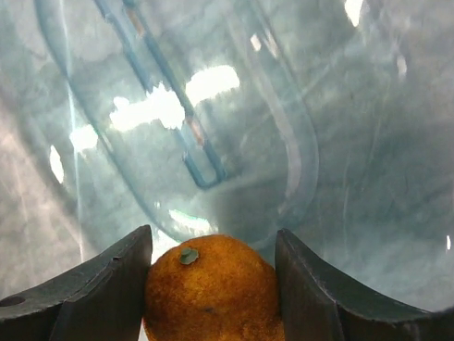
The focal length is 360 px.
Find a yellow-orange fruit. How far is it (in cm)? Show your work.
Location: (213, 319)
Edges: (145, 324), (278, 306)
Size in the image = sqrt((278 - 145)^2 + (324 - 306)^2) = 134 px
Physical size: about 4.9 cm
Depth = focal length * physical size / size in the image = 360 * 4.9 / 134 = 13.2 cm
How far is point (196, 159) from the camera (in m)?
0.18
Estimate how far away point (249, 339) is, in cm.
12.5
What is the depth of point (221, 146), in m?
0.17
